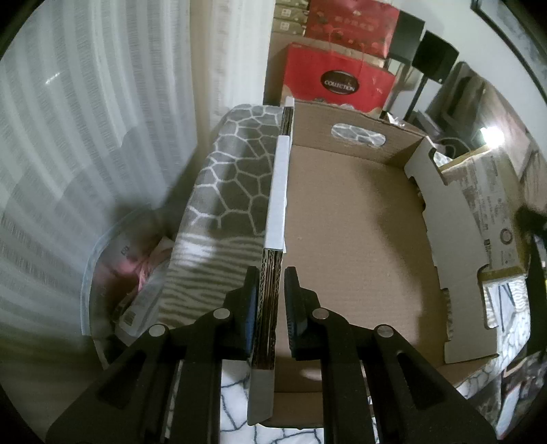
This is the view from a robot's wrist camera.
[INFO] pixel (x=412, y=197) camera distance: 8.2 in
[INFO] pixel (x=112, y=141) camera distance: 9.3 in
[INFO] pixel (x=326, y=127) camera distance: 8.8 in
